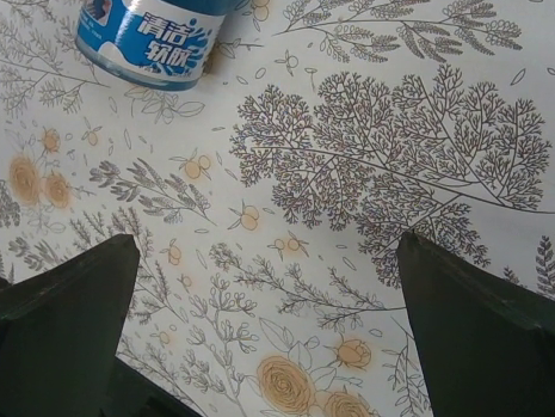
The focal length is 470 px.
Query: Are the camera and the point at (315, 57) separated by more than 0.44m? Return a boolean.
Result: false
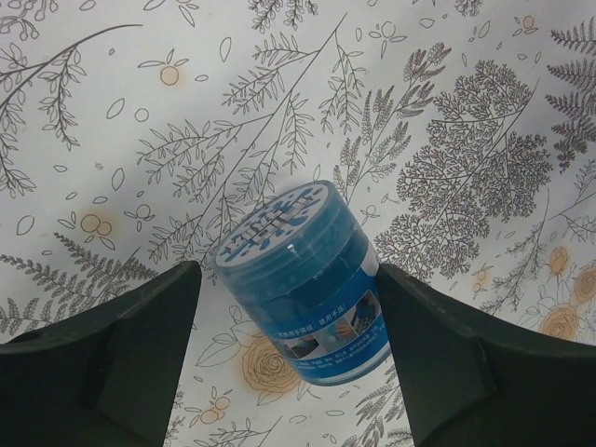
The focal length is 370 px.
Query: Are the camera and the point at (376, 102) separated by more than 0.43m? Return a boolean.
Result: false
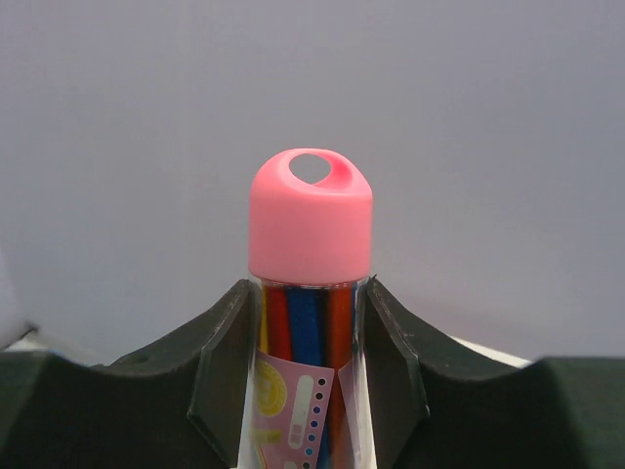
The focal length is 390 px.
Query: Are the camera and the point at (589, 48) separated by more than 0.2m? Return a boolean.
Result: true
